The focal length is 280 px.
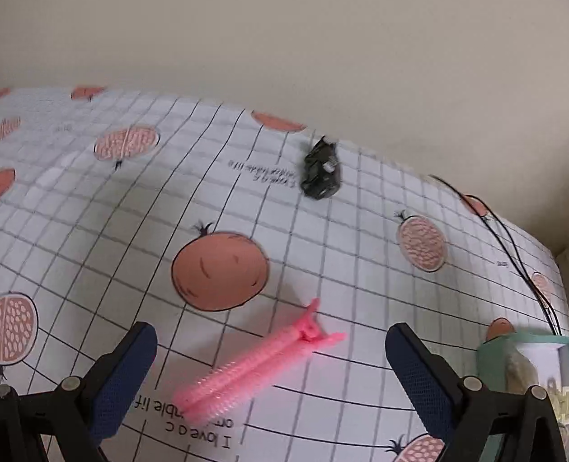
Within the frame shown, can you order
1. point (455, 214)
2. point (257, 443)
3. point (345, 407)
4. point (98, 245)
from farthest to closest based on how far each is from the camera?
point (455, 214) > point (98, 245) > point (345, 407) > point (257, 443)

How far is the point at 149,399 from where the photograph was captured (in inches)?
5.08

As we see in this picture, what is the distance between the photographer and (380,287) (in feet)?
0.705

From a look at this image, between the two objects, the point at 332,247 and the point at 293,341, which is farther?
the point at 332,247

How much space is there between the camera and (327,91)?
12.52 inches

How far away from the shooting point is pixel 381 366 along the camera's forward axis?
0.573 ft

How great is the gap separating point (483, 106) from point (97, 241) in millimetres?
456

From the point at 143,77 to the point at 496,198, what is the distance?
0.584 meters

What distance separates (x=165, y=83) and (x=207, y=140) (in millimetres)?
156

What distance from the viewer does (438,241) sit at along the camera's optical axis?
266 millimetres

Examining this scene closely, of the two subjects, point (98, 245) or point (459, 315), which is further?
point (459, 315)

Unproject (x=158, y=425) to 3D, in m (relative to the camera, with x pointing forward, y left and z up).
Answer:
(0.121, 0.072, -0.113)

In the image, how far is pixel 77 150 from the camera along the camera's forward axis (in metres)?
0.230

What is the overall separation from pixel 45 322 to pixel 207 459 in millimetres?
143

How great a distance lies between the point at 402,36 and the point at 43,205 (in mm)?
417

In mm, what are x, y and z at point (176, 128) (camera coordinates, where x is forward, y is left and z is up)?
(277, 118, 116)

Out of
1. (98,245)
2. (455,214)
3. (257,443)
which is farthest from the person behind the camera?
(455,214)

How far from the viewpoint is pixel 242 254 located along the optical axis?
204 mm

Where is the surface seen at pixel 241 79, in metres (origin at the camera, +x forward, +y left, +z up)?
(0.321, 0.054, 0.199)

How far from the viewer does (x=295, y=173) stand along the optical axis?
26.8 centimetres

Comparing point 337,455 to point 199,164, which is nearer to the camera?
point 337,455

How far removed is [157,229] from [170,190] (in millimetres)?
42

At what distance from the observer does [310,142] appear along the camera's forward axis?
30.8 centimetres
